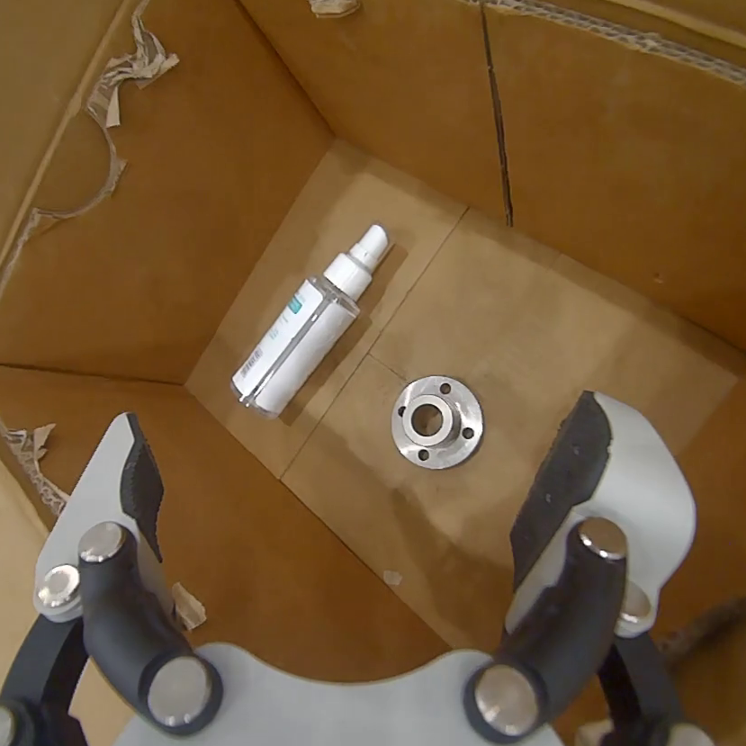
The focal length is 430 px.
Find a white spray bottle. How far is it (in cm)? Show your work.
Location: (314, 333)
Opposite edges: (246, 406), (384, 229)
Size in the image = √((384 − 246)² + (406 − 229)²) = 224 px
True size ≈ 13.8 cm
Depth = focal length × true size / size in the image = 430 × 13.8 / 224 = 26.5 cm
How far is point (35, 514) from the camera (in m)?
0.166
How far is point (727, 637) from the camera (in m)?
0.094
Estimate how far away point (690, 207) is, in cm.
13.5
